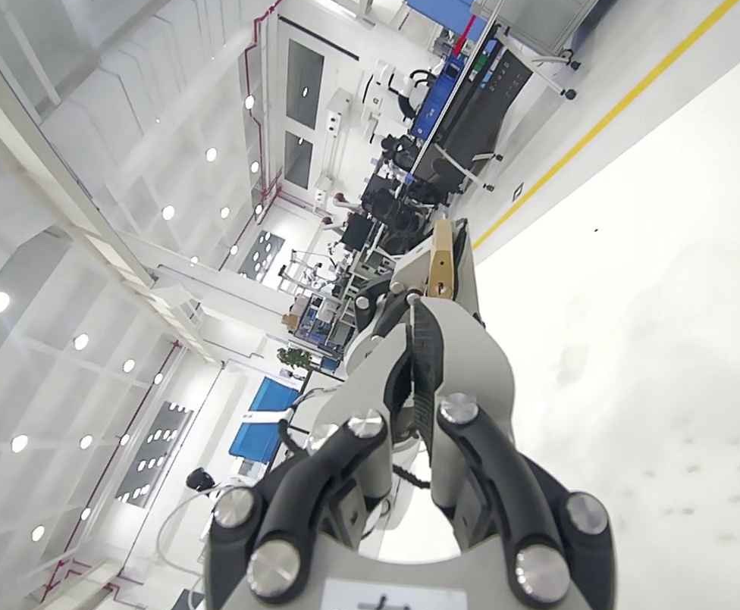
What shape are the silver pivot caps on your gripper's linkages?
The silver pivot caps on my gripper are round.
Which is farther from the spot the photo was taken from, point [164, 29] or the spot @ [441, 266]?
Point [164, 29].
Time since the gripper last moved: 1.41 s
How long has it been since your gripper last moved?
1.41 s
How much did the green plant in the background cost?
I can't tell what the plant cost from this photo.
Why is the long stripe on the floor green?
It isn't green; it's yellow.
